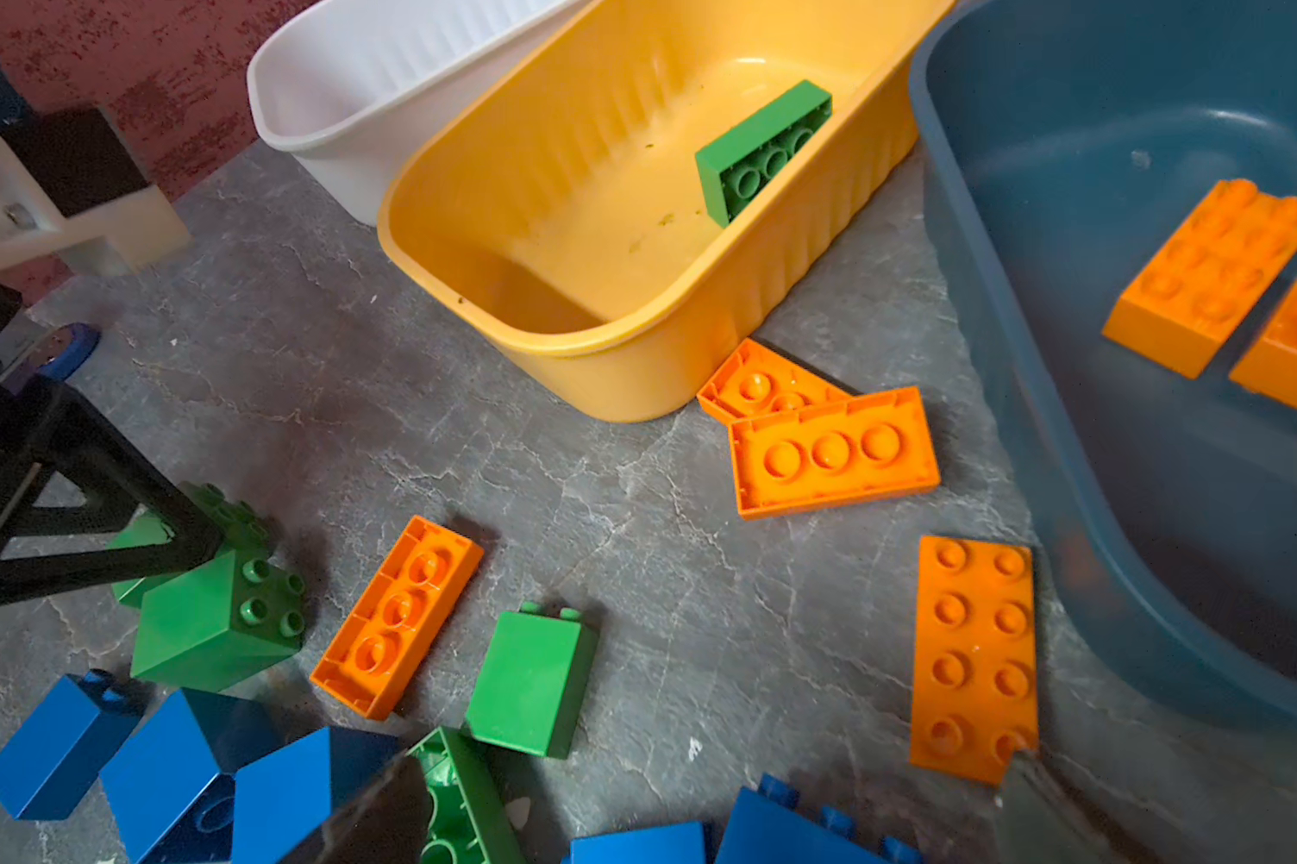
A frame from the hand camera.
Along its longest axis, how long is the chunky orange brick near column 1198, row 287, in cm? Approximately 6.6 centimeters.
Figure out whether the yellow-orange plastic tub or the chunky orange brick near column 1198, row 287 is nearer the camera. The chunky orange brick is nearer the lens.
Could you tell me how far apart the chunky orange brick near column 1198, row 287 and the yellow-orange plastic tub near column 548, row 222 really are, in cm? Around 27.8 centimeters, point to point.
